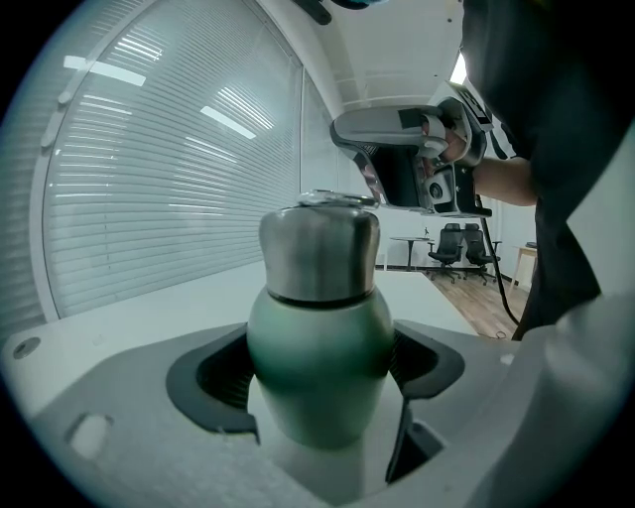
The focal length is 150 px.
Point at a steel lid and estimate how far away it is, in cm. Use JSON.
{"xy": [320, 252], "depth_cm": 8.4}
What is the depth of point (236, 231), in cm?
53.6
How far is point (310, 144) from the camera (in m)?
1.067
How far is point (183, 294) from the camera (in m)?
0.274
